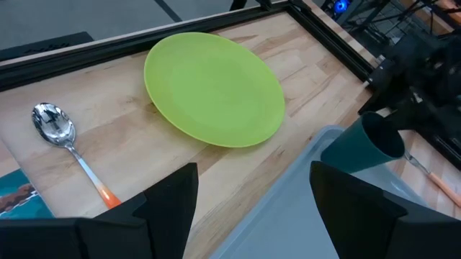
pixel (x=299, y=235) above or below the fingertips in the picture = below
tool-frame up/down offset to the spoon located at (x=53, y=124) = down by 1.0 inches
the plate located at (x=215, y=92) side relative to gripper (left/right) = left
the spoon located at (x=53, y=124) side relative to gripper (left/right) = left
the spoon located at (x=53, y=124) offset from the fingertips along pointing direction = 5.8 inches
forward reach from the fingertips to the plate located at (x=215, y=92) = 12.1 inches
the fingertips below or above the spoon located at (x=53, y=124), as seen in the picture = below
